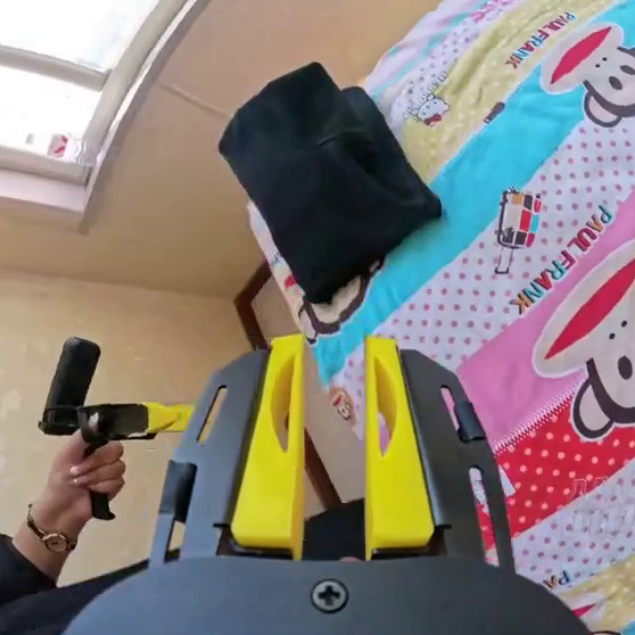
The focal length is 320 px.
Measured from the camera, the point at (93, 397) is 87 cm away.
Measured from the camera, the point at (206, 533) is 6 cm away.
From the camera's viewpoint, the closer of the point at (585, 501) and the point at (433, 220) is the point at (585, 501).
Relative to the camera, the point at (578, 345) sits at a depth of 27 cm.
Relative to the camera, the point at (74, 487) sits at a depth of 25 cm.
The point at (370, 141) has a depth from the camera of 42 cm.
